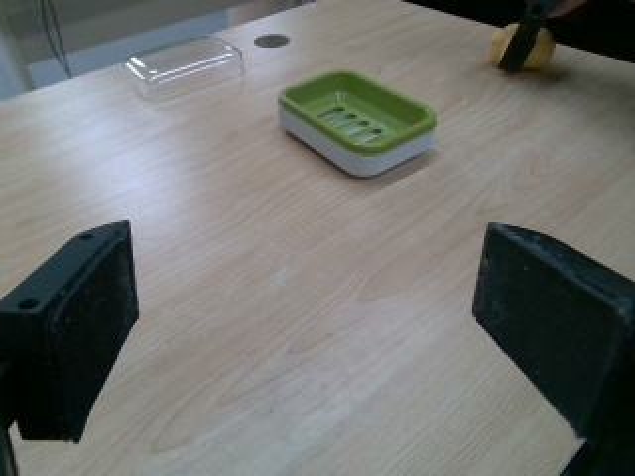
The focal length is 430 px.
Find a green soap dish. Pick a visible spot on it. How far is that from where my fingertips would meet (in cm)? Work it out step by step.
Where the fingertips would meet: at (300, 245), depth ≈ 11.2 cm
Green soap dish: at (360, 123), depth ≈ 40.1 cm
Ahead = object depth − fingertip depth = 40.1 − 11.2 = 28.9 cm
Right of the fingertips ≈ 8.1 cm
Down from the fingertips ≈ -10.9 cm
Total distance = √(ahead² + right² + down²) = √(28.9² + 8.1² + (-10.9)²) = 31.9 cm
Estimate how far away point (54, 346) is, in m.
0.064
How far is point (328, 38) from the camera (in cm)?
57.1
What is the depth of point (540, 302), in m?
0.081
